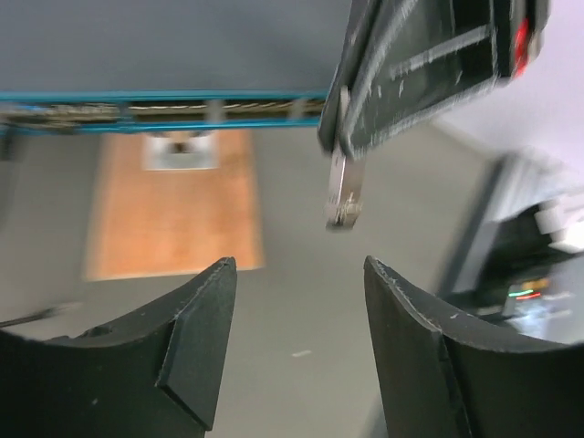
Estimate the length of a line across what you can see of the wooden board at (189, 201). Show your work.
True span: about 23.9 cm
Edge pixels: (94, 207), (256, 197)
Span in the image = sqrt((256 - 94)^2 + (207 - 197)^2) = 162 px
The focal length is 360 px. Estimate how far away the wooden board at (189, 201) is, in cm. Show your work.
Distance from the camera = focal length * true span / span in the image = 360 * 23.9 / 162 = 53.1 cm
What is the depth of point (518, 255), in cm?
50.4
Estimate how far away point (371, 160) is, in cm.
67.0
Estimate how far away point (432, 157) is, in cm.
70.3
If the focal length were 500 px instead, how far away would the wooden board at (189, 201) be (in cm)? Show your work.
Distance from the camera = focal length * true span / span in the image = 500 * 23.9 / 162 = 73.8 cm
